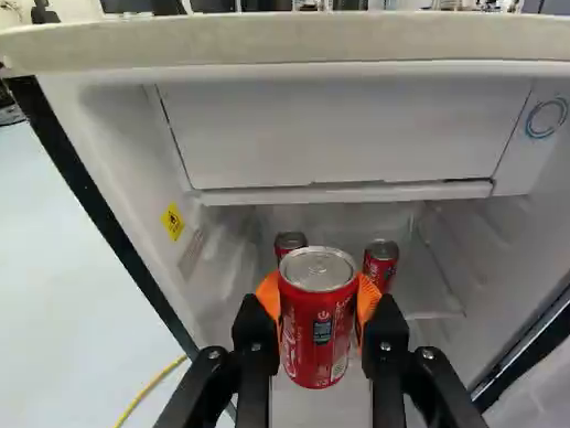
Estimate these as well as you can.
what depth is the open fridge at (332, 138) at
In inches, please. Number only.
10.2
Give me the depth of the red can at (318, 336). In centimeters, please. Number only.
13.1
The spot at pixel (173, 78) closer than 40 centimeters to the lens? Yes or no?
yes
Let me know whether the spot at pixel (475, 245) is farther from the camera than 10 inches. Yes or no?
yes
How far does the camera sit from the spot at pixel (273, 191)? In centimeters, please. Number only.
30.6
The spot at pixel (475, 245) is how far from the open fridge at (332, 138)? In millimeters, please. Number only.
303
